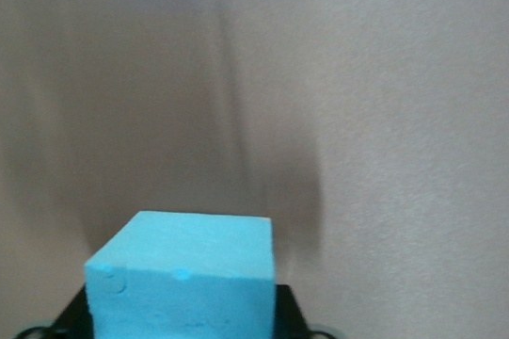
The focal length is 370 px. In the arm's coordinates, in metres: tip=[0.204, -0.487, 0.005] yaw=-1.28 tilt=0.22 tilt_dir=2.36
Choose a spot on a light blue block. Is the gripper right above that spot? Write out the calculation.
Light blue block: pixel (182, 282)
Where the gripper would land: (188, 309)
Offset right in the picture ≈ 0.010 m
Offset up in the picture ≈ 0.034 m
Picture right, in the arm's axes = (cos(yaw), sin(yaw)) = (cos(-1.28), sin(-1.28)) = (0.287, -0.958)
Picture up, in the arm's axes = (-sin(yaw), cos(yaw)) = (0.958, 0.287)
Move = offset right × picture right + offset up × picture up = 0.010 × (0.287, -0.958) + 0.034 × (0.958, 0.287) = (0.035, 0.000) m
Goal = tip + move = (0.204, -0.487) + (0.035, 0.000) = (0.239, -0.487) m
Length of the move = √(0.035² + 0.000²) = 0.035 m
Lined up (within 0.02 m)? 0.035 ≥ 0.02, so no
